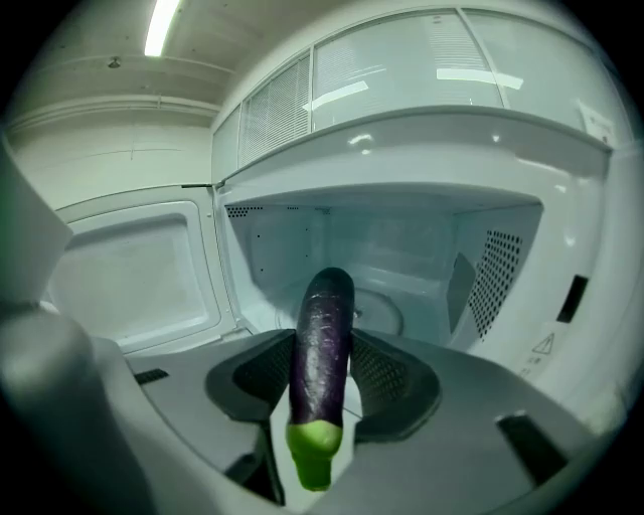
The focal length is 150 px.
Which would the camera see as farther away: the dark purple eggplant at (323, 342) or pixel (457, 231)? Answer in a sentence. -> Of the dark purple eggplant at (323, 342) and pixel (457, 231), the one with the larger depth is pixel (457, 231).
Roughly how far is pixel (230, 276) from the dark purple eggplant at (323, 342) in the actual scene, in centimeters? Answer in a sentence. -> Taking depth into account, pixel (230, 276) and the dark purple eggplant at (323, 342) are 18.9 centimeters apart.
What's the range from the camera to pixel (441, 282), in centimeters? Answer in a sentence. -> The z-distance from the camera to pixel (441, 282) is 26.6 centimeters.
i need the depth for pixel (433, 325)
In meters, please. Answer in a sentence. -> The camera is separated from pixel (433, 325) by 0.196 meters.
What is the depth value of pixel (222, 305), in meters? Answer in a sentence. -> Looking through the camera, pixel (222, 305) is about 0.212 meters away.
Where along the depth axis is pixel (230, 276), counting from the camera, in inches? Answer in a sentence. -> Measured from the camera, pixel (230, 276) is 8.4 inches away.
